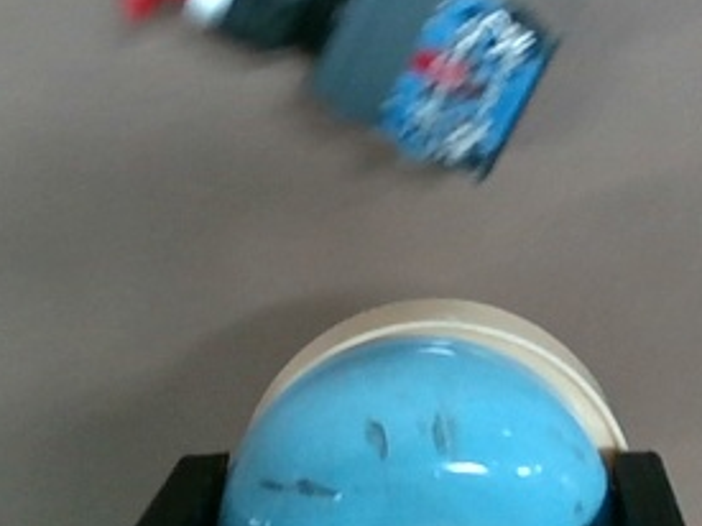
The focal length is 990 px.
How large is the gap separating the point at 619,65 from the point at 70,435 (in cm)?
14.8

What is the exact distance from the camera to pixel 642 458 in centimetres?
15.1

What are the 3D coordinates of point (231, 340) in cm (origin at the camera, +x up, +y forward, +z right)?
(-1.7, 22.9, -2.6)

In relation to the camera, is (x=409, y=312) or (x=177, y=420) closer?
(x=409, y=312)

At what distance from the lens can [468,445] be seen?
0.428 ft

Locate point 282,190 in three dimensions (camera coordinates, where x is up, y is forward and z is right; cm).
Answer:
(1.6, 21.9, -1.5)

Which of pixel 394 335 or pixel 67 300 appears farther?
pixel 67 300

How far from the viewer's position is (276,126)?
0.215 m

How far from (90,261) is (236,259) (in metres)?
0.031

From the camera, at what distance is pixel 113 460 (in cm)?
23.8

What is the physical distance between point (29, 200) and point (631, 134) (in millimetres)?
132

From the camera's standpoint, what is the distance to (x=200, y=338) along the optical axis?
9.03 inches

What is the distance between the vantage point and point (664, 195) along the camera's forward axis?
220 mm

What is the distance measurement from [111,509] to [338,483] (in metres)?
0.124

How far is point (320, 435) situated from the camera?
0.135 m

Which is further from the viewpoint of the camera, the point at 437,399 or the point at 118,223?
the point at 118,223

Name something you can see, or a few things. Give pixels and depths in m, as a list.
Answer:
- red-capped push-button switch (333, 21): 0.184 m
- glossy light-blue domed bell (417, 511): 0.129 m

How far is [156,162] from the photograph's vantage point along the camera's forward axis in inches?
8.57
